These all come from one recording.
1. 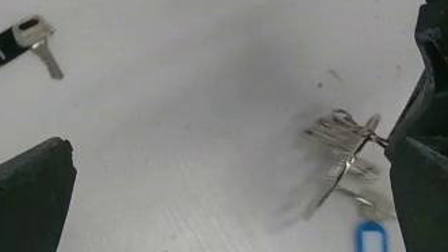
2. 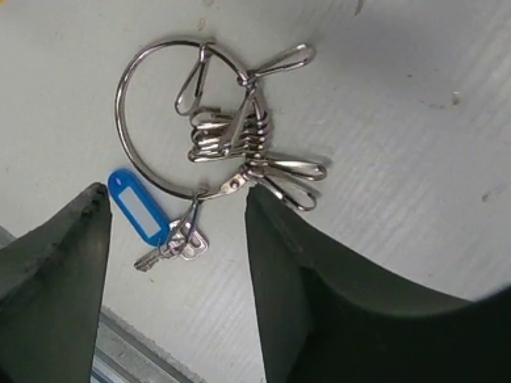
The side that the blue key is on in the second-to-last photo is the right.
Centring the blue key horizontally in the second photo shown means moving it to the right.
